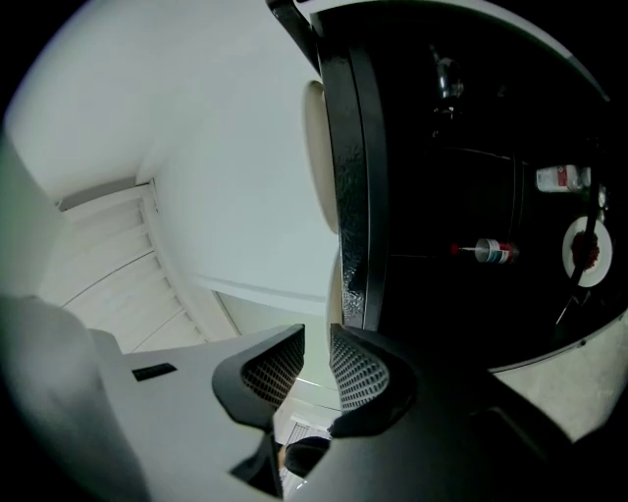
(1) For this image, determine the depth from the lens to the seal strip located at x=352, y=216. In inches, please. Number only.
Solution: 3.6
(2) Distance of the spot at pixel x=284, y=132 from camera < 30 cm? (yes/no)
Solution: no
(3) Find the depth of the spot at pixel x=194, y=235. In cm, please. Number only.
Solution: 79.2
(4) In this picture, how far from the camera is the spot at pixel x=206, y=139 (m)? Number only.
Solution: 0.479
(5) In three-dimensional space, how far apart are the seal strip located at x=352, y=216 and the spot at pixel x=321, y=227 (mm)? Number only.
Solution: 404
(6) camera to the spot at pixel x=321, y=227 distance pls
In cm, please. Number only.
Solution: 49.1
